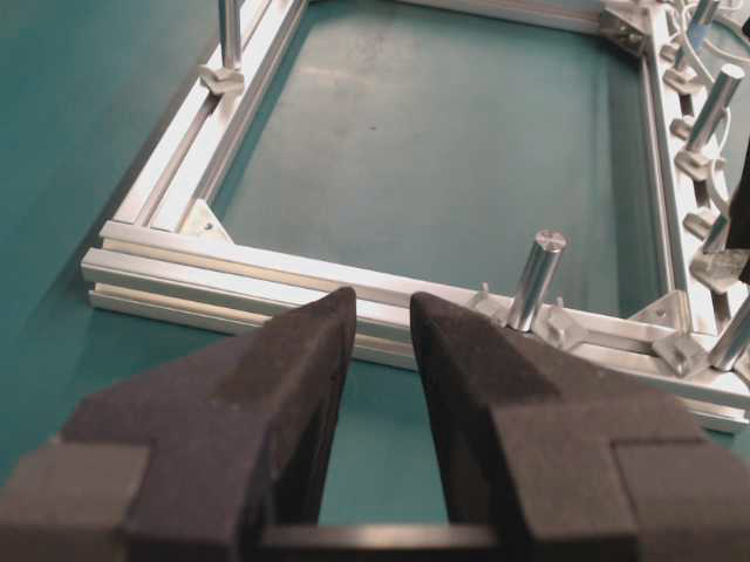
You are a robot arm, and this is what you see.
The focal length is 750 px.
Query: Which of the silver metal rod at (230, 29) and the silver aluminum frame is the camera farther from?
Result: silver metal rod
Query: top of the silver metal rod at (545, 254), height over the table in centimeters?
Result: 8.1
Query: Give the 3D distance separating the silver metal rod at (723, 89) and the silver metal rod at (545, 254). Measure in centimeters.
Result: 17.4
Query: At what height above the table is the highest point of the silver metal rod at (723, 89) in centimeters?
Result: 8.4
